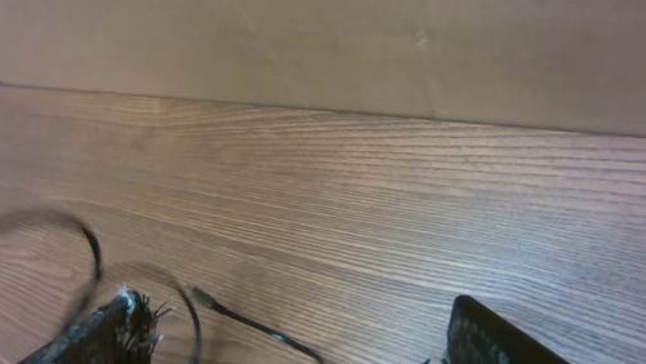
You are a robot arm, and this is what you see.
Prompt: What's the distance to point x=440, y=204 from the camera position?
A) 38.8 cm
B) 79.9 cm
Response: A)

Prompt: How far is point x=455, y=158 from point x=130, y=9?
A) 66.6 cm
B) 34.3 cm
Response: B)

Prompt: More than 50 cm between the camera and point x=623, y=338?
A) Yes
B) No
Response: B)

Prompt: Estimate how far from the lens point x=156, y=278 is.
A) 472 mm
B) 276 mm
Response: A)

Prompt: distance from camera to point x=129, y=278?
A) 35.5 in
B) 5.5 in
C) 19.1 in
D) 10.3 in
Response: C)

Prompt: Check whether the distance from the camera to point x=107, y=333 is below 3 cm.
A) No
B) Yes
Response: A)

